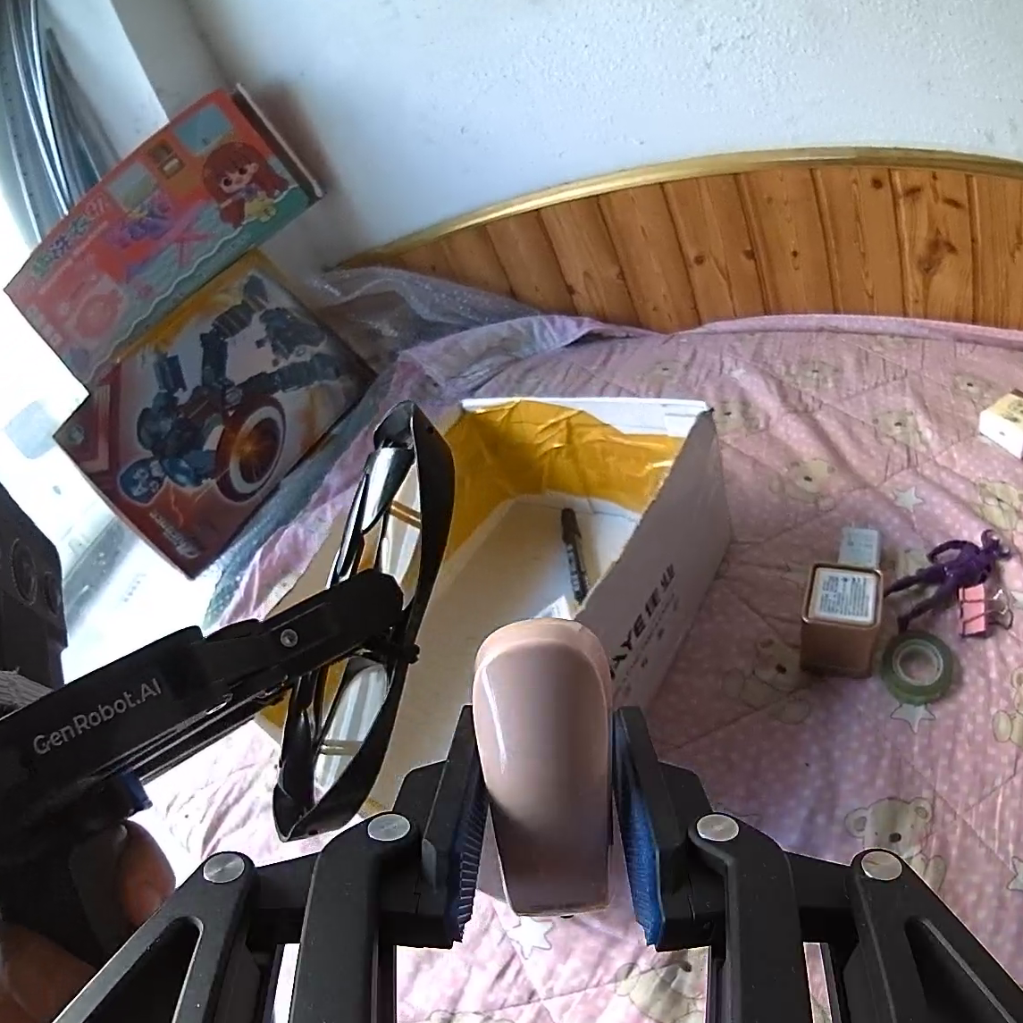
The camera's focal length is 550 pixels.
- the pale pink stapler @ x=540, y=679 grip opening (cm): 2.2
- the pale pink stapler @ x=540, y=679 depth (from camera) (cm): 9.2
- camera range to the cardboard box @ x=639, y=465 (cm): 40.4
